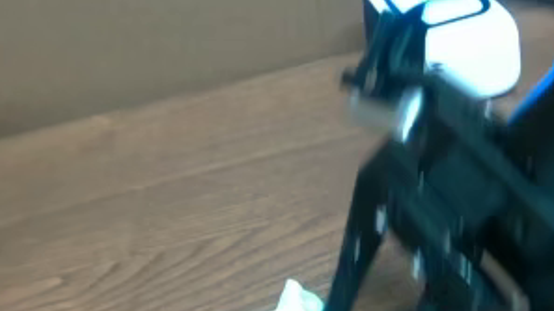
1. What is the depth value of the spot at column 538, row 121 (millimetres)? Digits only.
205
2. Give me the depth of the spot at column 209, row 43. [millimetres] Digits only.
613
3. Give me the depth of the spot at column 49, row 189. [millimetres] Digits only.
493
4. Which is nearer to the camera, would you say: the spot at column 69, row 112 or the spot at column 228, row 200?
spot at column 228, row 200
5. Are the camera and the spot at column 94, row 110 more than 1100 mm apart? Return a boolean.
False
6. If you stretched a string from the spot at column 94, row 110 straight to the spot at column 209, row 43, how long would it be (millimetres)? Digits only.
141
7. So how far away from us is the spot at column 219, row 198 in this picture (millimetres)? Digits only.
442
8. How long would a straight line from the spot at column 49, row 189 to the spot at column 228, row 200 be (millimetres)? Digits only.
166
